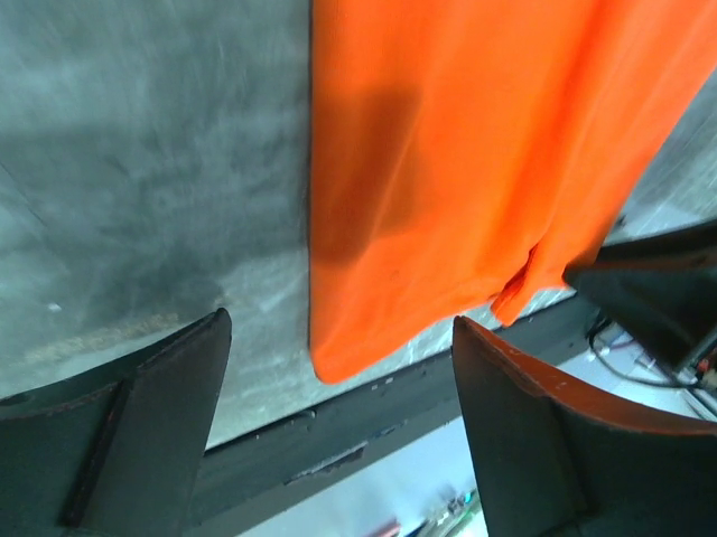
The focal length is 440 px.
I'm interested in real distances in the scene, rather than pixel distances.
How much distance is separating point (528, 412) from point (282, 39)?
0.100 m

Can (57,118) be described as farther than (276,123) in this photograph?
No

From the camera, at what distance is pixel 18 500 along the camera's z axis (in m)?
0.061

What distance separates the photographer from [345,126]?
4.98 inches

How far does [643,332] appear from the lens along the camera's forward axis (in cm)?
24.7

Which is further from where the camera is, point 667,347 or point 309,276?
point 667,347

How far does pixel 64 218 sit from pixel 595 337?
17.20 inches

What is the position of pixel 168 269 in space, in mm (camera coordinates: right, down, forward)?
(-58, -1, 134)

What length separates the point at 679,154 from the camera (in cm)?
27.8

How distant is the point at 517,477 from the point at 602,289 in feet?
0.681

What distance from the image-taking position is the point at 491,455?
10.3 cm

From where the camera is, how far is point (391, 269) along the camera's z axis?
18.0 cm

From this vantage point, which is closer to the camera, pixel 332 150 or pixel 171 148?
pixel 171 148

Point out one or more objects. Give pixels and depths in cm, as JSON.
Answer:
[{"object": "orange t-shirt", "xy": [472, 168], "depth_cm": 17.1}]

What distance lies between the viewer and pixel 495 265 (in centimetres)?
22.0

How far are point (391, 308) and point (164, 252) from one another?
0.336ft

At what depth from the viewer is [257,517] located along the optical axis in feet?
0.963

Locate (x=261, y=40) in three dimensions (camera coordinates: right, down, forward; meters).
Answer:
(-0.023, -0.055, 0.104)
